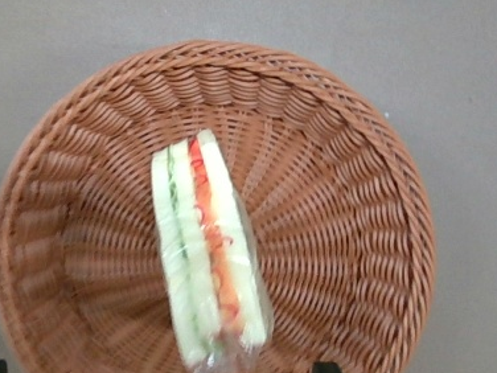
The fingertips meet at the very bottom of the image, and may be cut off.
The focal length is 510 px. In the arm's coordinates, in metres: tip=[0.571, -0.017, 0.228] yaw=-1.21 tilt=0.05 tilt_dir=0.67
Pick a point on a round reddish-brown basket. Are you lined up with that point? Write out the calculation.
Round reddish-brown basket: pixel (344, 278)
Where the gripper would land: (181, 274)
Error right in the image ≈ 0.113 m
Error up in the image ≈ -0.028 m
Image right, in the arm's axes = (cos(yaw), sin(yaw)) = (cos(-1.21), sin(-1.21)) = (0.353, -0.936)
Image up, in the arm's axes = (-sin(yaw), cos(yaw)) = (0.936, 0.353)
Move = error right × image right + error up × image up = 0.113 × (0.353, -0.936) + (-0.028) × (0.936, 0.353) = (0.014, -0.116) m
Goal = tip + move = (0.571, -0.017) + (0.014, -0.116) = (0.585, -0.133) m
Length of the move = √(0.014² + (-0.116)²) = 0.117 m
Lined up (within 0.02 m)? 0.117 ≥ 0.02, so no
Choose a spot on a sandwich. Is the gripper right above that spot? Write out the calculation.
Sandwich: pixel (206, 262)
Where the gripper would land: (181, 274)
Error right in the image ≈ 0.014 m
Error up in the image ≈ 0.008 m
Image right, in the arm's axes = (cos(yaw), sin(yaw)) = (cos(-1.21), sin(-1.21)) = (0.353, -0.936)
Image up, in the arm's axes = (-sin(yaw), cos(yaw)) = (0.936, 0.353)
Move = error right × image right + error up × image up = 0.014 × (0.353, -0.936) + 0.008 × (0.936, 0.353) = (0.012, -0.010) m
Goal = tip + move = (0.571, -0.017) + (0.012, -0.010) = (0.583, -0.027) m
Length of the move = √(0.012² + (-0.010)²) = 0.016 m
Lined up (within 0.02 m)? 0.016 < 0.02, so yes
